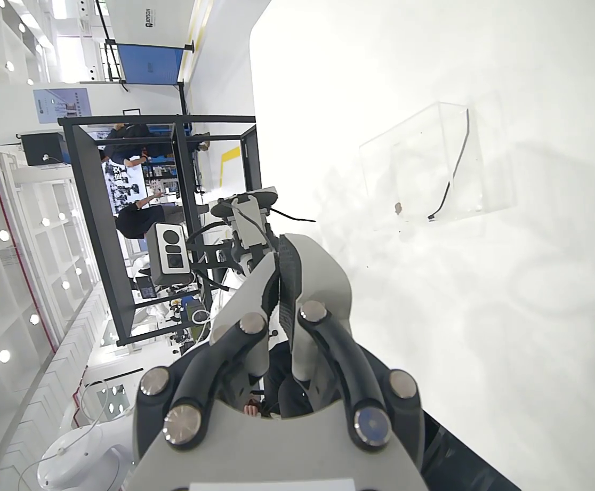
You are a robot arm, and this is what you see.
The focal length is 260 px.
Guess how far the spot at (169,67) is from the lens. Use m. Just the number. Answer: 3.38
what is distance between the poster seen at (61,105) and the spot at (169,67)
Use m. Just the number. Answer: 1.57
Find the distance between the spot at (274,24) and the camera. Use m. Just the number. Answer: 0.45
